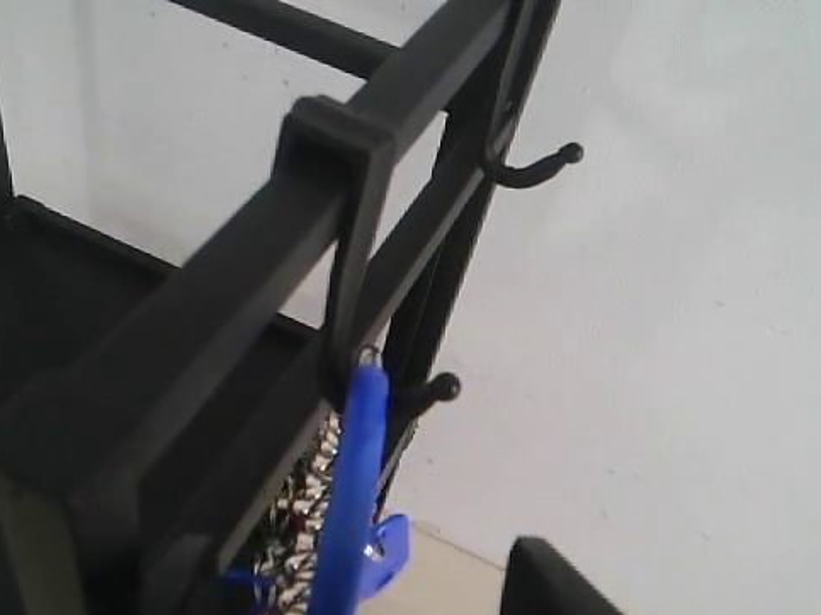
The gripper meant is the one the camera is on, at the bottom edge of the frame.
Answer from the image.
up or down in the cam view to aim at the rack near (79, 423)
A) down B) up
B
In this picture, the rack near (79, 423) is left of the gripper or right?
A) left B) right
A
